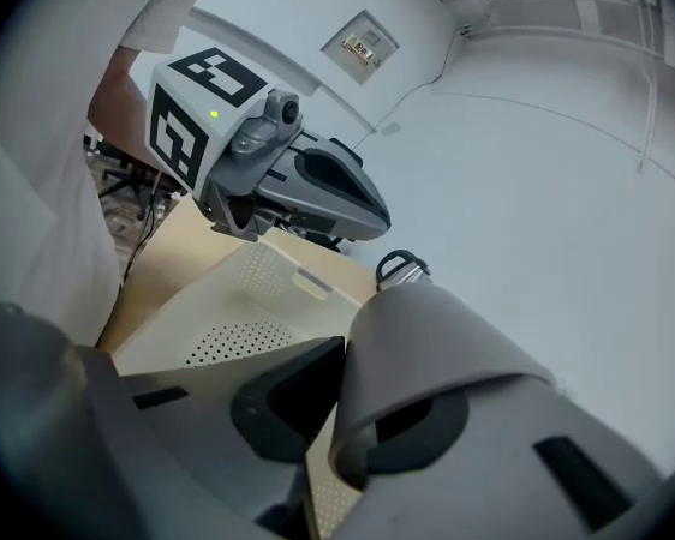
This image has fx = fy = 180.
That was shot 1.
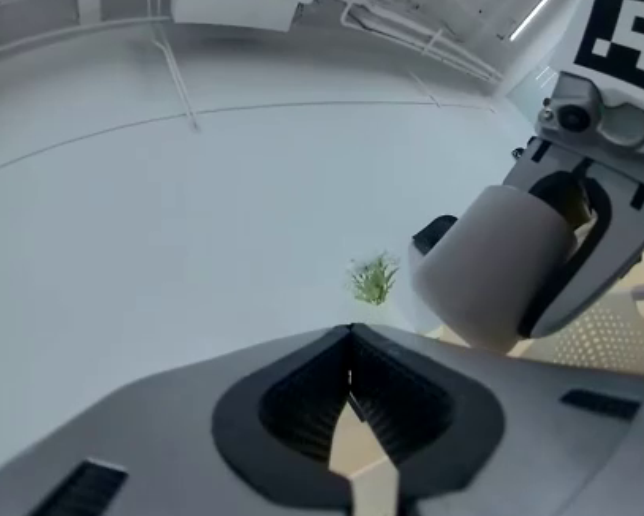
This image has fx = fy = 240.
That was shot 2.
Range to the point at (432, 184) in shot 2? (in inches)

55.1 inches or so.

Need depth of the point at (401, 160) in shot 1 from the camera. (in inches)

Somewhere near 41.2 inches.

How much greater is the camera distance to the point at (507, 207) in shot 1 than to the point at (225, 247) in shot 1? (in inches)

Depth difference is 7.4 inches.

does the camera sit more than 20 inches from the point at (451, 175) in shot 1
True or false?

True.

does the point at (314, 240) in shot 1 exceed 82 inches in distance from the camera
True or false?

False.

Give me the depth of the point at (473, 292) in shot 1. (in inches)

That's 24.2 inches.

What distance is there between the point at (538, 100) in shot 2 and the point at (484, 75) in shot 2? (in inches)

About 64.1 inches, straight-line.

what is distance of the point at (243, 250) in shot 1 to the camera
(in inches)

Looks like 9.7 inches.

